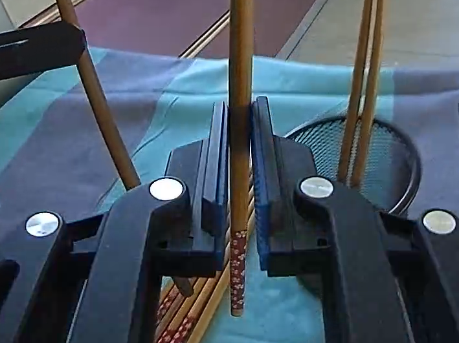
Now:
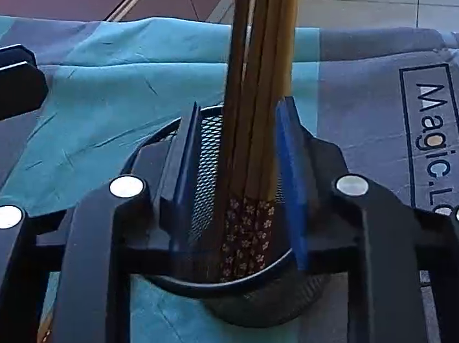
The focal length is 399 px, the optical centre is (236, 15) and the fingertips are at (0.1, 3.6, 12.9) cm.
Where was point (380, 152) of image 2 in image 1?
[443, 165]
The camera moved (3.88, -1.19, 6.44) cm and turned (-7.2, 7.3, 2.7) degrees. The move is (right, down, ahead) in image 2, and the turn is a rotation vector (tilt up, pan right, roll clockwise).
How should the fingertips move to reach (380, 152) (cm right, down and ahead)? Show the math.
Same point in image 1: (443, 165)
Lens distortion: too large to triangulate
Estimated depth ~ 22.0 cm
Right of the camera ~ 8.7 cm
Down from the camera ~ 8.3 cm
Offset = (right, down, depth) - fingertips = (8.7, 8.3, 22.0) - (0.1, 3.6, 12.9) = (8.6, 4.7, 9.1) cm
Would the fingertips close on that exact spot? no
